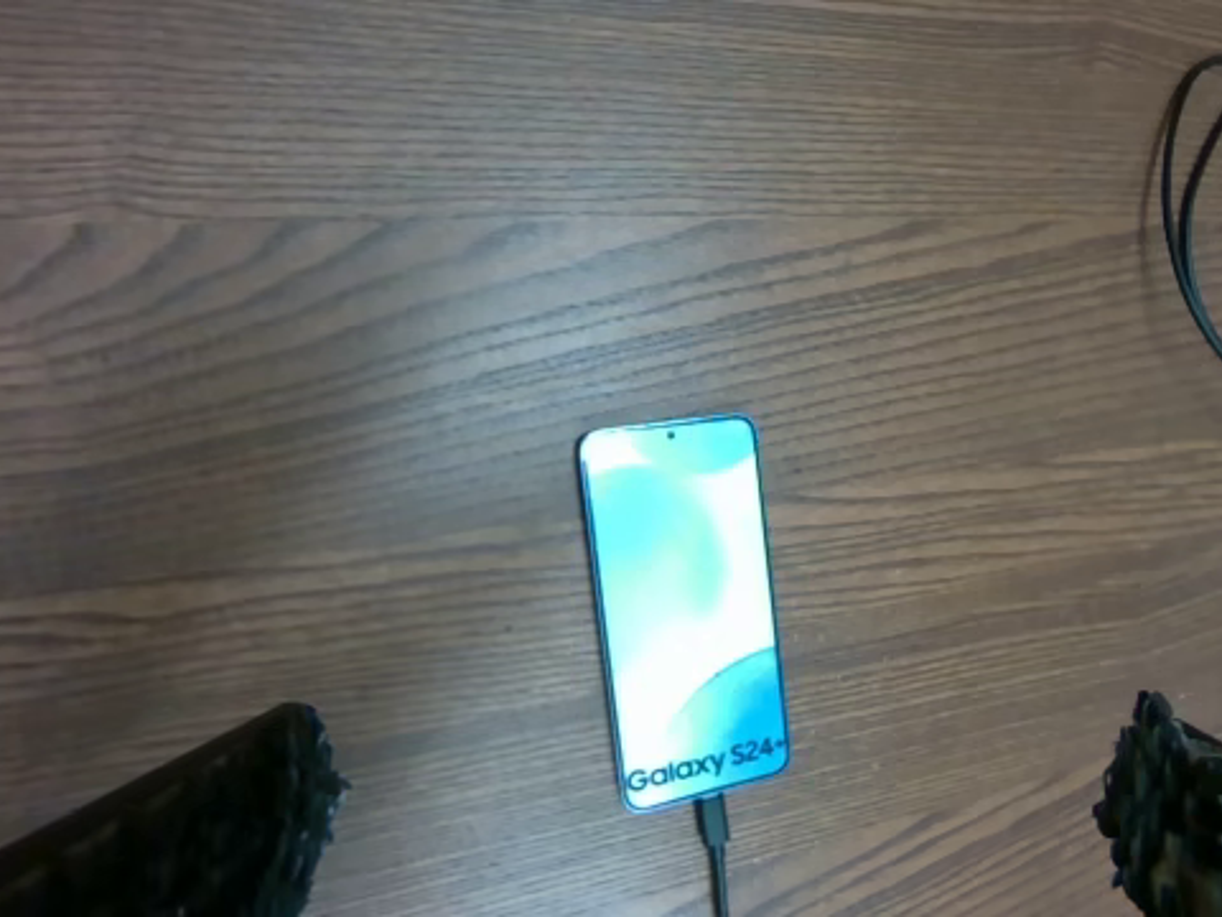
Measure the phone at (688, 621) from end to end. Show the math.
Actual size ≈ 15.7 cm
Edge pixels: (664, 421), (710, 793)
Size in pixels = √((710 − 664)² + (793 − 421)²) = 375 px
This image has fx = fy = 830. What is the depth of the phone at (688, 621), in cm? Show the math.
Depth = focal length × actual size ÷ size in pixels = 830 × 15.7 ÷ 375 = 34.7 cm
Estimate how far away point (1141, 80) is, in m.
0.43
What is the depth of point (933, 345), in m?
0.39
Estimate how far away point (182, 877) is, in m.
0.07
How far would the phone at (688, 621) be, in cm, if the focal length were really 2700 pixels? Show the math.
Depth = focal length × actual size ÷ size in pixels = 2700 × 15.7 ÷ 375 = 113.0 cm
